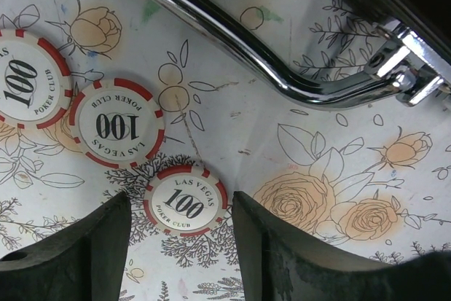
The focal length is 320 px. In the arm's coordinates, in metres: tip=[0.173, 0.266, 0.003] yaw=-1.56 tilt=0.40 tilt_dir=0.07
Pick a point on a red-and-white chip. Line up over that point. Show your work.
Red-and-white chip: pixel (20, 72)
Where the gripper would land: (181, 195)
Error right in the image ~ -0.063 m
Error up in the image ~ 0.060 m
Image right, in the arm's axes = (cos(yaw), sin(yaw)) = (cos(-1.56), sin(-1.56)) = (0.011, -1.000)
Image up, in the arm's axes = (-sin(yaw), cos(yaw)) = (1.000, 0.011)
Move = error right * image right + error up * image up = -0.063 * (0.011, -1.000) + 0.060 * (1.000, 0.011) = (0.059, 0.064) m
Target = tip + move = (0.173, 0.266) + (0.059, 0.064) = (0.232, 0.330) m
Distance to move = sqrt(0.059**2 + 0.064**2) = 0.087 m
Already lined up (within 0.02 m)? 0.087 >= 0.02, so no
